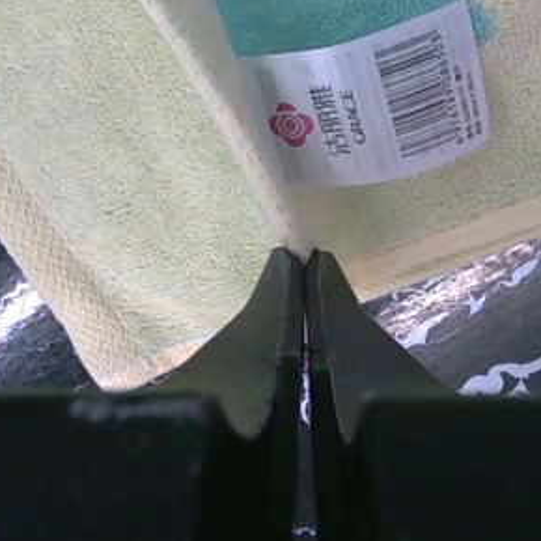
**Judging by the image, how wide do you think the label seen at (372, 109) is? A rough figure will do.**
3 centimeters

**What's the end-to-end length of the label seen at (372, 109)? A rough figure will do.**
4 centimeters

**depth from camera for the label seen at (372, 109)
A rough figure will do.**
15 centimeters

